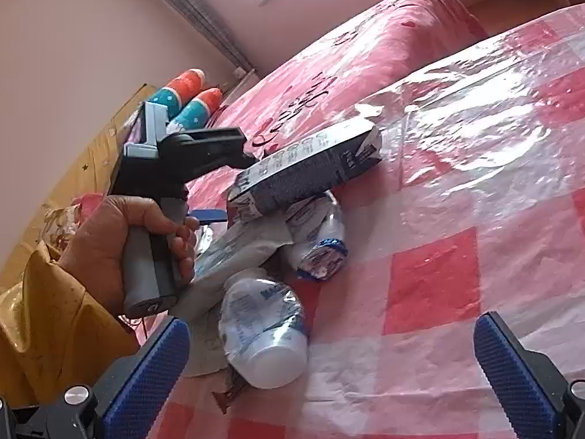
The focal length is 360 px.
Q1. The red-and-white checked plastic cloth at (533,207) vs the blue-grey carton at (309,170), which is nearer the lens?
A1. The red-and-white checked plastic cloth.

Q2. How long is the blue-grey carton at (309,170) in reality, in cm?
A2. 13.9 centimetres.

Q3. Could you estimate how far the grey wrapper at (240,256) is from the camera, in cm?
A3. 25.9 centimetres.

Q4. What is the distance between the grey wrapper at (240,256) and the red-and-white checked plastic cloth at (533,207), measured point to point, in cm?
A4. 20.2 centimetres.

